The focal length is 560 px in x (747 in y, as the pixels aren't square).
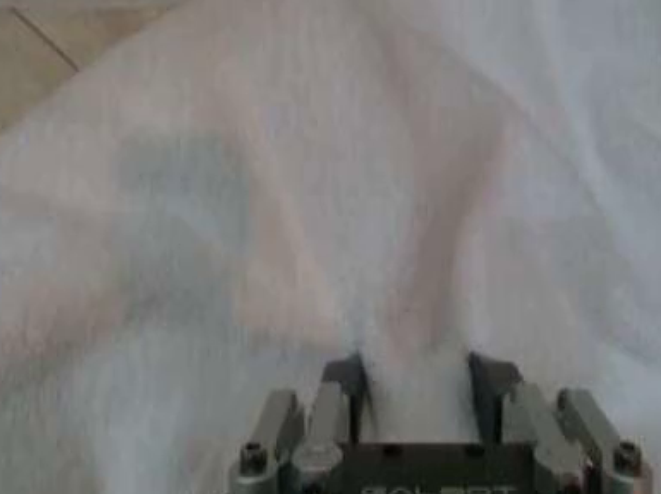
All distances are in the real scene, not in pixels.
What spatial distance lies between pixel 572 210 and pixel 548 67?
7.1cm

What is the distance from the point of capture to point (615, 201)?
0.785 ft

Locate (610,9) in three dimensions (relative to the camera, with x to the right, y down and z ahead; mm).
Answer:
(152, -97, 285)

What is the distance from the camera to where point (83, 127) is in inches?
10.42

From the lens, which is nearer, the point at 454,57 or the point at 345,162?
the point at 345,162

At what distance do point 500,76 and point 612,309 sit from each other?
11.2cm

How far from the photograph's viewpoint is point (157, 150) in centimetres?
25.7

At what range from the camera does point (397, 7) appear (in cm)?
31.2

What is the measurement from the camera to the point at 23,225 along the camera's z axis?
247mm

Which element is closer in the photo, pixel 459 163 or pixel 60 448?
pixel 60 448

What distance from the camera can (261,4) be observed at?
11.09 inches

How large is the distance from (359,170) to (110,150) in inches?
4.36

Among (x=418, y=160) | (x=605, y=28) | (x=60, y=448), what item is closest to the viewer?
(x=60, y=448)

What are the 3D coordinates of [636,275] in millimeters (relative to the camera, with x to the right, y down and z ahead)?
(128, 9, 223)

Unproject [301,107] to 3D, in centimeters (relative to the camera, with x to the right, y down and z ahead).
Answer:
(-1.3, -4.8, 25.7)

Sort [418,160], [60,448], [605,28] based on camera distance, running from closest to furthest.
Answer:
[60,448]
[418,160]
[605,28]

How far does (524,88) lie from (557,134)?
28 mm

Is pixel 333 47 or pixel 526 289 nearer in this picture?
pixel 526 289

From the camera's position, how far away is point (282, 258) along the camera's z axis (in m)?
0.239

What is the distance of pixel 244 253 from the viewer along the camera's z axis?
0.242 m

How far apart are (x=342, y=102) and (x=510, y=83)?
0.305 feet

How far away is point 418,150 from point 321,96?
1.89 inches

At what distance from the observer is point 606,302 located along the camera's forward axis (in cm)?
22.0
